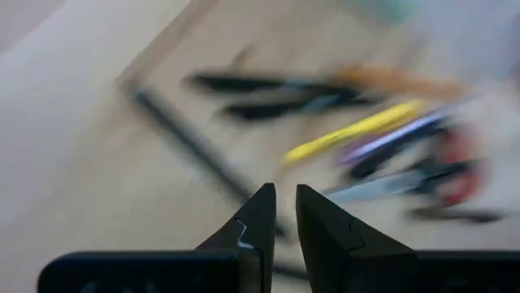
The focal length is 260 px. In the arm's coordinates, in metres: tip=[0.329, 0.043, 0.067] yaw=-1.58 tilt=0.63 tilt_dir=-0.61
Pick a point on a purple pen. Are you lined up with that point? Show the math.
Purple pen: pixel (388, 138)
Going straight down, the gripper lands at: (237, 194)
Gap right in the image ≈ 0.136 m
Gap up in the image ≈ 0.047 m
Image right, in the arm's axes = (cos(yaw), sin(yaw)) = (cos(-1.58), sin(-1.58)) = (-0.009, -1.000)
Image up, in the arm's axes = (-sin(yaw), cos(yaw)) = (1.000, -0.009)
Move = gap right · image right + gap up · image up = 0.136 · (-0.009, -1.000) + 0.047 · (1.000, -0.009) = (0.046, -0.136) m
Target = tip + move = (0.329, 0.043) + (0.046, -0.136) = (0.375, -0.093) m
Distance to move = √(0.046² + (-0.136)²) = 0.144 m
Lined up (within 0.02 m)? 0.144 ≥ 0.02, so no
